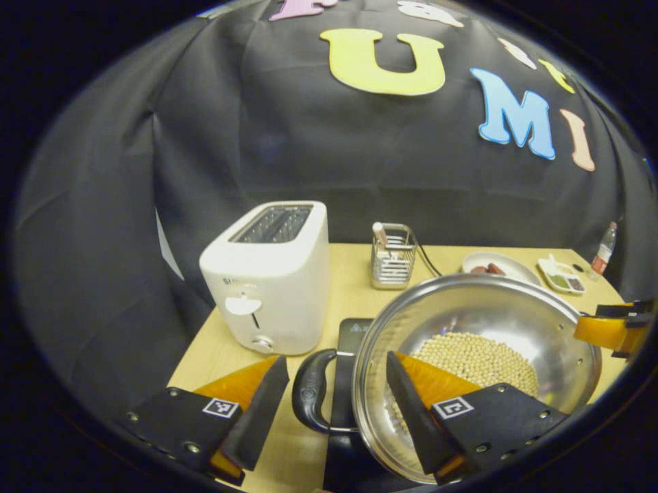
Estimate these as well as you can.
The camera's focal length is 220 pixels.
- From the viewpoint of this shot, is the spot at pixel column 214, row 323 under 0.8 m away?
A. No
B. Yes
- B
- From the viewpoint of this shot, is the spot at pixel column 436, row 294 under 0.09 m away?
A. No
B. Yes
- A
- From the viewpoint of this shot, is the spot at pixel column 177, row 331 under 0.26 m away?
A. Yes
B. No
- B
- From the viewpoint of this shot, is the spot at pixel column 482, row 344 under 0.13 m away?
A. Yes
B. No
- B
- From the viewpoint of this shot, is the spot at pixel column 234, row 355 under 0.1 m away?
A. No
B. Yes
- A
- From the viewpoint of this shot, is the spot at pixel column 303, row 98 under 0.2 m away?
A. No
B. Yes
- A
